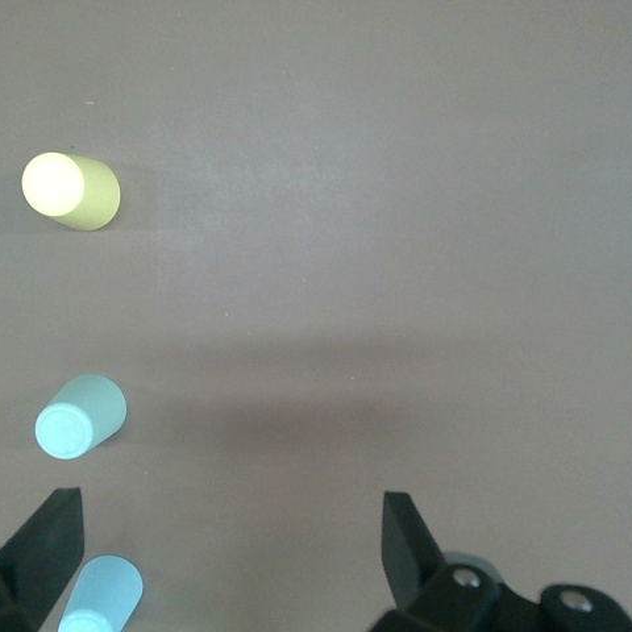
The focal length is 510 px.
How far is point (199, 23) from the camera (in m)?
0.519
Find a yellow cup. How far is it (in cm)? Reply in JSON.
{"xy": [73, 191], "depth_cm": 45.4}
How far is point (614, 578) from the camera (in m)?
0.590
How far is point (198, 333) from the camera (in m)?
0.559
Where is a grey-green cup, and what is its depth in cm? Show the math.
Position in the image: (80, 415)
Endpoints: (47, 452), (114, 384)
Size in the image = √((114 - 47)² + (452 - 384)²) = 95 px
Actual size ≈ 9.8 cm
Distance = focal length · actual size / size in the image = 510 · 9.8 / 95 = 52.6 cm
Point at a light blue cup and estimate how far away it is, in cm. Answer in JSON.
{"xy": [100, 597], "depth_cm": 53.3}
